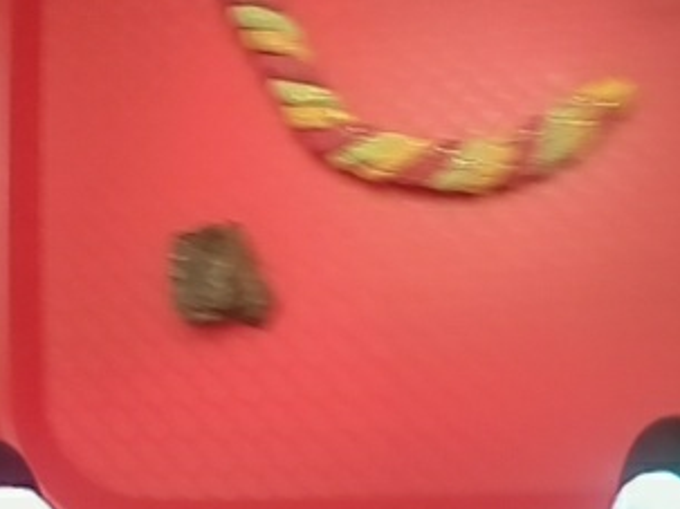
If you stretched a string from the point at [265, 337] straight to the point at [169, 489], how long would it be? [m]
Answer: Estimated: 0.064 m.
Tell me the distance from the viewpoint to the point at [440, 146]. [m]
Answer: That's 0.245 m.
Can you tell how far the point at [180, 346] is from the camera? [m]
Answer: Approximately 0.262 m.
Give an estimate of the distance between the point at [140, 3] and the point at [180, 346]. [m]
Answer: The distance is about 0.130 m.
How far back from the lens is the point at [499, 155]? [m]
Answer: That's 0.243 m.
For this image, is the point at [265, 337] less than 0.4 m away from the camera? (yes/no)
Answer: yes
